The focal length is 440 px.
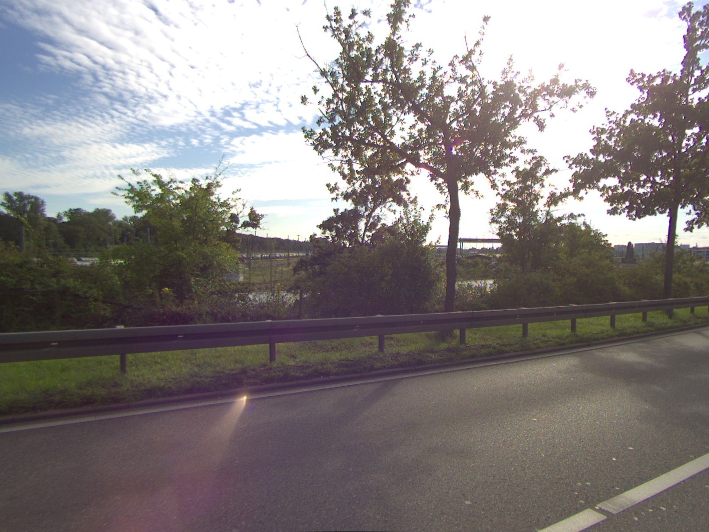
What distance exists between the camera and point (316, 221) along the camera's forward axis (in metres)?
19.7

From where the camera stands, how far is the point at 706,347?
9.01 m

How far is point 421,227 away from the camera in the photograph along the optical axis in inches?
519

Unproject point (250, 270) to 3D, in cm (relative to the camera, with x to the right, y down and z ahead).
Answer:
(-272, 12, 1131)

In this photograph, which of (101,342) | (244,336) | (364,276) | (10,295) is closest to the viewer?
(101,342)

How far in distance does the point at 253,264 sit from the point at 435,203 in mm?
5146

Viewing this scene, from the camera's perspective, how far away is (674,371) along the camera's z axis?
6741 mm

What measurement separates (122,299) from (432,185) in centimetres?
773

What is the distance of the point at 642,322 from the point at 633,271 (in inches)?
527

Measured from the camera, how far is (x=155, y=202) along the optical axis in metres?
10.8

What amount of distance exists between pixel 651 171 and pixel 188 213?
1504 centimetres

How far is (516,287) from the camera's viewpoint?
15559 mm

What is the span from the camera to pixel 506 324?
35.7 ft

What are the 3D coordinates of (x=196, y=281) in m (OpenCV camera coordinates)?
(-4.27, 0.40, 11.74)

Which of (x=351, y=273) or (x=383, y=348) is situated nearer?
(x=383, y=348)

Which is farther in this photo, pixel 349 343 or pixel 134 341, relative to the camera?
pixel 349 343

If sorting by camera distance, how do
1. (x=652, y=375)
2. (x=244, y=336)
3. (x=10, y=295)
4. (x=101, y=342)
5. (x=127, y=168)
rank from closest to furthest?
(x=101, y=342) < (x=244, y=336) < (x=652, y=375) < (x=10, y=295) < (x=127, y=168)

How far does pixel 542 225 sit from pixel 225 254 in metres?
14.1

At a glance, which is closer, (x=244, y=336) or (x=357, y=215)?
(x=244, y=336)

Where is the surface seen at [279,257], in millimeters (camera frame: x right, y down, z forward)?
(-2057, -222, 12018)

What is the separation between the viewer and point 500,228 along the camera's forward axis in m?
19.7

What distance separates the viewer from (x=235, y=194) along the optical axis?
1193 cm

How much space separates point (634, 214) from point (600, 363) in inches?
399
